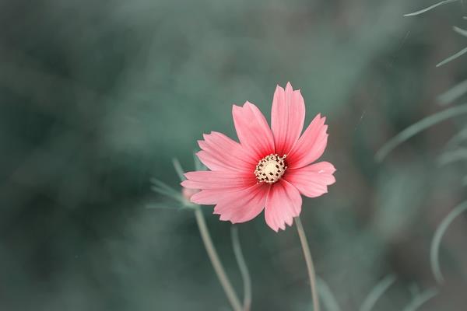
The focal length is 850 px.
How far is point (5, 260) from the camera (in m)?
0.446
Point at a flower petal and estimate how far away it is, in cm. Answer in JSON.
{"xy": [286, 118], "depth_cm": 33.4}
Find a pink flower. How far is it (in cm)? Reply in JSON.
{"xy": [264, 162], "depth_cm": 33.5}
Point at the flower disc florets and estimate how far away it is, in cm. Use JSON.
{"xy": [270, 169], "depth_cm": 33.0}
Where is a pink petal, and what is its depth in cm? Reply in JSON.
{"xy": [219, 179], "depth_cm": 33.8}
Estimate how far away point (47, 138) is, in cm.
45.2
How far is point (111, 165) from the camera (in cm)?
45.2
